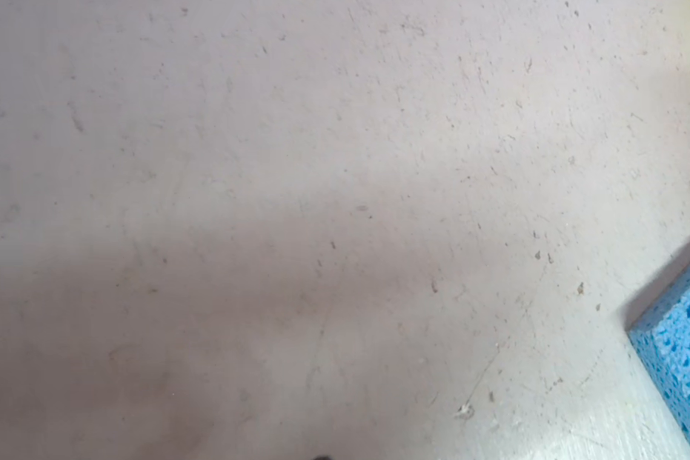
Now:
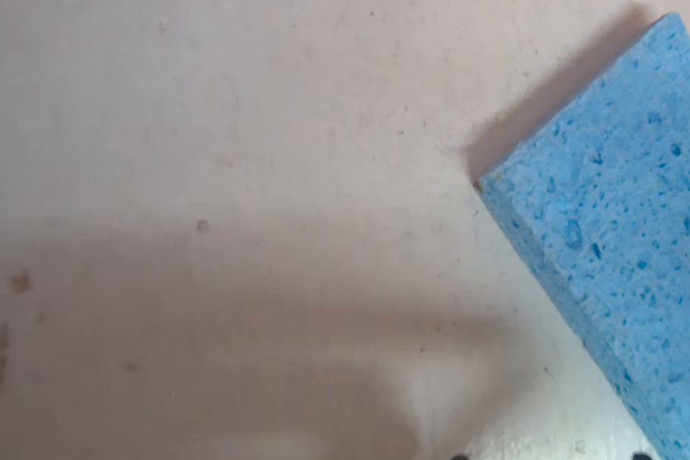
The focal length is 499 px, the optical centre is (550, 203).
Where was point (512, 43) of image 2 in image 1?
[130, 259]
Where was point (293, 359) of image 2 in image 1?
out of view
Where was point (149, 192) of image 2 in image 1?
out of view
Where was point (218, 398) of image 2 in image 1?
out of view
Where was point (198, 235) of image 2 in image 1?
out of view
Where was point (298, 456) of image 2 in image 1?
out of view
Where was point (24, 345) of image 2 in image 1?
out of view
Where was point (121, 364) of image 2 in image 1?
out of view
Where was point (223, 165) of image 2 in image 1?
out of view
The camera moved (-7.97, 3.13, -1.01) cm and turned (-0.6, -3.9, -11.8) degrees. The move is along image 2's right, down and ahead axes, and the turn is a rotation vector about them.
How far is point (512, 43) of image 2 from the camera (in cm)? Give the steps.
In image 1: (130, 259)
Lens distortion: small, but non-square pixels can throw off triangulation
Depth: about 13.2 cm
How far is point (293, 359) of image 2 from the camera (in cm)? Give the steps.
In image 1: out of view, so can't triangulate
Depth: about 9.9 cm
